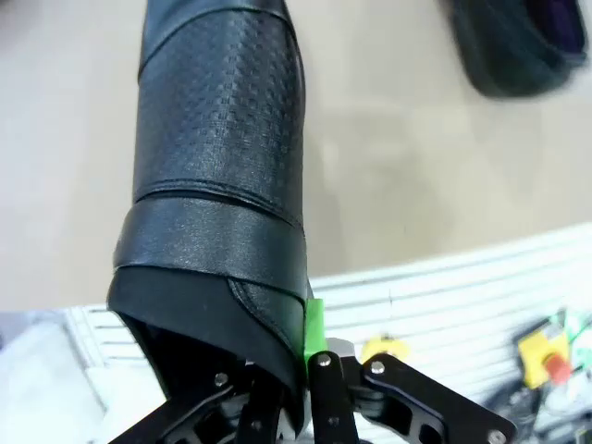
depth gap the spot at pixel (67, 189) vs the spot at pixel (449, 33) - 5 centimetres
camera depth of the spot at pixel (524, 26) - 14 centimetres
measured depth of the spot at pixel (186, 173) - 10 centimetres
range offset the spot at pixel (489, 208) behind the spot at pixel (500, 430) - 18 centimetres
